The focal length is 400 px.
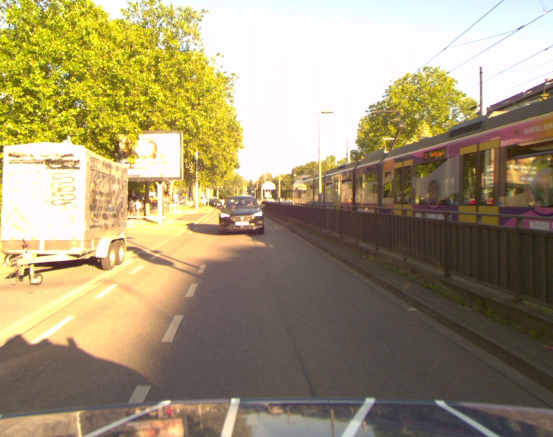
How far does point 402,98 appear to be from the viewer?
46.0 meters

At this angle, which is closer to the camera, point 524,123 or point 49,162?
point 49,162

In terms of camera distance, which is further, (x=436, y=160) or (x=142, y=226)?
(x=142, y=226)

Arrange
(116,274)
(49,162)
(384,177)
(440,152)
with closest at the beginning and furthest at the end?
(49,162) < (116,274) < (440,152) < (384,177)

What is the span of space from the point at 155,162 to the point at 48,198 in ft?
50.7

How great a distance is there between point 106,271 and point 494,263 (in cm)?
694

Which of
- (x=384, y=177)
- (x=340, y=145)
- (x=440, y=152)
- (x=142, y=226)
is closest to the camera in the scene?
(x=440, y=152)

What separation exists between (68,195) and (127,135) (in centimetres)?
1430

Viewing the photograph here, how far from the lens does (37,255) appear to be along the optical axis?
7086 millimetres

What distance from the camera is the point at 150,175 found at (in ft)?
72.3

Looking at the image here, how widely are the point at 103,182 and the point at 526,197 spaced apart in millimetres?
8492

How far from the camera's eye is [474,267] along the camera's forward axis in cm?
522

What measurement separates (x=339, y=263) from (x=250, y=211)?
25.7ft

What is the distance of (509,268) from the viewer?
457cm

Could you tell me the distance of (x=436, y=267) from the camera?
6122mm

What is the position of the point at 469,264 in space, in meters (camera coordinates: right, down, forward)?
(2.36, 0.57, 5.28)

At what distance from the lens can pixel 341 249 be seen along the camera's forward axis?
36.3ft

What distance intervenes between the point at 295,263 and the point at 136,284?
3.93m

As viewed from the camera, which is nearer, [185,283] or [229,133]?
[185,283]

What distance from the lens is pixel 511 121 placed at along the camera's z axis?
890cm

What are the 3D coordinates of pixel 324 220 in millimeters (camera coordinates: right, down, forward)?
(1516, 50, 13571)

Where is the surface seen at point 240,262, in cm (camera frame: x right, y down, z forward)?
(-99, 113, 1033)

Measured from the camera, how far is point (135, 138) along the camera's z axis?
65.5ft
